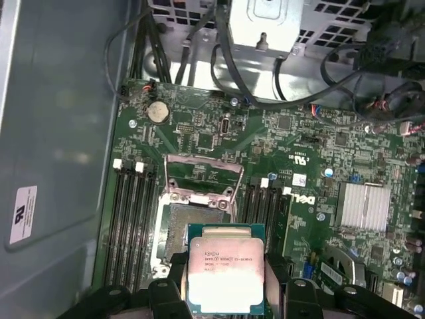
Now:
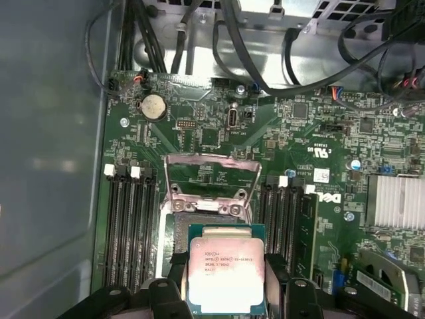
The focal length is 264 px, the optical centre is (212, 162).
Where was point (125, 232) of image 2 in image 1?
[127, 218]
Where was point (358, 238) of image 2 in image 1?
[327, 236]
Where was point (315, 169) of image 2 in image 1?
[294, 174]
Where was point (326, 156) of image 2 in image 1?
[304, 163]
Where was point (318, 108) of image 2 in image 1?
[300, 122]
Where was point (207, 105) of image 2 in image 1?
[204, 113]
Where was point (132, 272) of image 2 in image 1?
[131, 253]
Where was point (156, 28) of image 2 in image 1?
[164, 43]
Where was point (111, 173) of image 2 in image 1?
[119, 167]
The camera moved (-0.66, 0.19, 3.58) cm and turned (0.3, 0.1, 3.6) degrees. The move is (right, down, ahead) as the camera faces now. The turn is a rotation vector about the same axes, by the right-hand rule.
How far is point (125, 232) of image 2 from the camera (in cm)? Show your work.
Same point in image 1: (127, 218)
Lens distortion: small
Without the rotation = (127, 218) rotated by (-0.3, -0.1, -3.6) degrees = (130, 225)
Parallax in y = 225 − 232 = -7 px, too small to triangulate
Depth ≈ 21.7 cm
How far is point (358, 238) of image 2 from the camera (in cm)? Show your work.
Same point in image 1: (327, 236)
Lens distortion: small
Without the rotation = (327, 236) rotated by (-0.3, -0.1, -3.6) degrees = (331, 230)
Parallax in x = 331 − 358 = -27 px
Pixels from centre = 331 − 212 = 119 px
Depth = (focal length × move right − pixels from centre × move ahead) / parallax = (264 × (-0.66) − 119 × 3.58) / (-27) = (-174.24 − 426.02) / (-27) = -600.26 / (-27) = 22.2 cm
